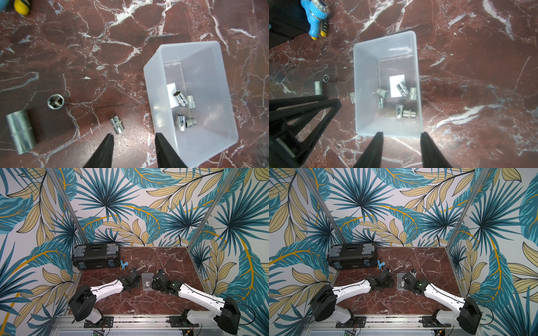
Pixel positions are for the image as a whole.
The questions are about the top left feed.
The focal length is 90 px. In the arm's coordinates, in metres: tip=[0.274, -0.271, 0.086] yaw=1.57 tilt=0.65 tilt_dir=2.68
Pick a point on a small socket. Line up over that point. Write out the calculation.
Small socket: at (117, 126)
Where the gripper would land: (120, 119)
Error right in the picture: about -0.006 m
Error up in the picture: about -0.010 m
Picture right, in the arm's axes = (cos(yaw), sin(yaw)) = (cos(1.57), sin(1.57)) = (0.001, 1.000)
Picture up, in the arm's axes = (-sin(yaw), cos(yaw)) = (-1.000, 0.001)
Move = error right * picture right + error up * picture up = -0.006 * (0.001, 1.000) + (-0.010) * (-1.000, 0.001) = (0.010, -0.006) m
New position = tip + move = (0.274, -0.271) + (0.010, -0.006) = (0.284, -0.277) m
Distance to move = sqrt(0.010^2 + (-0.006)^2) = 0.012 m
Lined up before the move (within 0.02 m)? 0.012 < 0.02, so yes
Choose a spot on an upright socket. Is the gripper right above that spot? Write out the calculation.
Upright socket: at (55, 101)
Where the gripper would land: (120, 119)
Error right in the picture: about -0.088 m
Error up in the picture: about 0.032 m
Picture right, in the arm's axes = (cos(yaw), sin(yaw)) = (cos(1.57), sin(1.57)) = (0.001, 1.000)
Picture up, in the arm's axes = (-sin(yaw), cos(yaw)) = (-1.000, 0.001)
Move = error right * picture right + error up * picture up = -0.088 * (0.001, 1.000) + 0.032 * (-1.000, 0.001) = (-0.032, -0.088) m
New position = tip + move = (0.274, -0.271) + (-0.032, -0.088) = (0.242, -0.359) m
Distance to move = sqrt((-0.032)^2 + (-0.088)^2) = 0.094 m
Lined up (within 0.02 m)? 0.094 >= 0.02, so no
